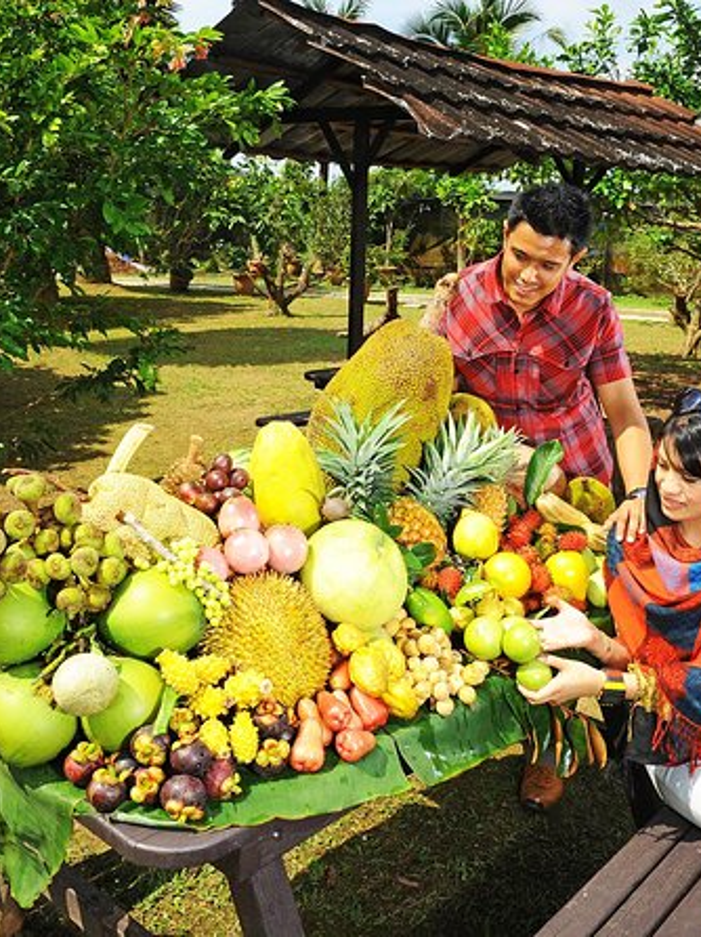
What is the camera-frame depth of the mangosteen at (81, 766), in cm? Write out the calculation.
Edge pixels: (97, 744), (67, 780)
Actual size parallel to the image plane ≈ 9.3 cm
Size in the image = √((97 - 67)² + (780 - 744)²) = 47 px
Focal length ≈ 930 px
Distance from the camera = focal length · actual size / size in the image = 930 · 9.3 / 47 = 184.0 cm
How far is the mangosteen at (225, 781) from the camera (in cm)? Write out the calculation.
Edge pixels: (223, 756), (223, 801)
Actual size parallel to the image plane ≈ 8.7 cm
Size in the image = 801 - 756 = 45 px
Distance from the camera = focal length · actual size / size in the image = 930 · 8.7 / 45 = 179.8 cm
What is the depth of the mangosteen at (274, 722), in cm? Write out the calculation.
Edge pixels: (276, 699), (276, 742)
Actual size parallel to the image plane ≈ 8.8 cm
Size in the image = 742 - 699 = 43 px
Distance from the camera = focal length · actual size / size in the image = 930 · 8.8 / 43 = 190.3 cm
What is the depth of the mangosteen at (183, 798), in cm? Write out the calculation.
Edge pixels: (159, 798), (208, 798)
Actual size parallel to the image plane ≈ 9.5 cm
Size in the image = 208 - 159 = 49 px
Distance from the camera = focal length · actual size / size in the image = 930 · 9.5 / 49 = 180.3 cm
